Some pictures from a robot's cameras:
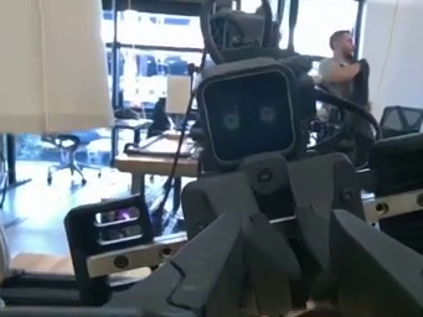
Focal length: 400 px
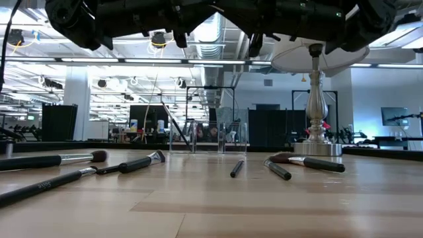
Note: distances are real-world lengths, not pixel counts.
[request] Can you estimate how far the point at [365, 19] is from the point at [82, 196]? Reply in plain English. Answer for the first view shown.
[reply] Roughly 332.5 cm.
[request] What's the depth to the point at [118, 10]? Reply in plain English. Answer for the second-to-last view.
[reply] Somewhere near 440.9 cm.
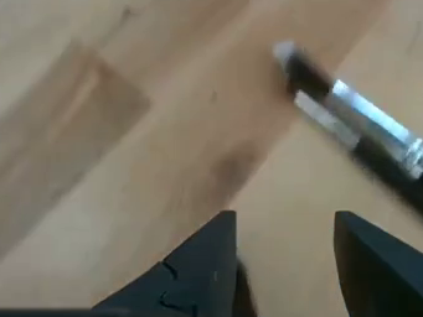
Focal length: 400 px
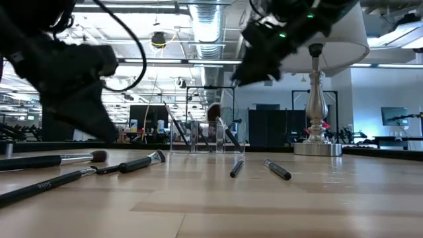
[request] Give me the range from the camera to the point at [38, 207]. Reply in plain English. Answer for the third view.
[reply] Depth: 13.6 cm.
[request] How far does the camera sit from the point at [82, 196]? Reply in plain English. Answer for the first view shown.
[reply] Somewhere near 411.6 cm.
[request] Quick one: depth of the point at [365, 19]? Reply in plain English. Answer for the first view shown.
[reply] Roughly 387.8 cm.
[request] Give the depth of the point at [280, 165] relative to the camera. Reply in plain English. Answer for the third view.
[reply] Estimated at 15.0 cm.
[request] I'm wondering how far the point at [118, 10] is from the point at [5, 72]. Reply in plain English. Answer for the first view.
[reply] Straight line: 444.8 cm.
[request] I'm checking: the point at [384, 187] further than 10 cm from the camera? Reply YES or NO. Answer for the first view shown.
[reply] YES.
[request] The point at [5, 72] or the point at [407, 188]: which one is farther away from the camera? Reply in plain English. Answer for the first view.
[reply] The farther one is the point at [5, 72].
